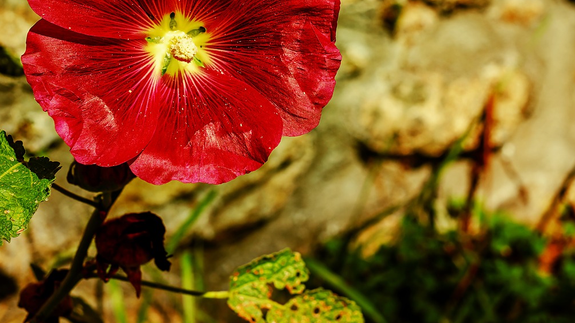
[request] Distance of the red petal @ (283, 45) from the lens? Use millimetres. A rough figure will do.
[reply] 301 millimetres, roughly.
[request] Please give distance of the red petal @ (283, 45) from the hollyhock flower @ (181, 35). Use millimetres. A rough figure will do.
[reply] It's about 40 millimetres.
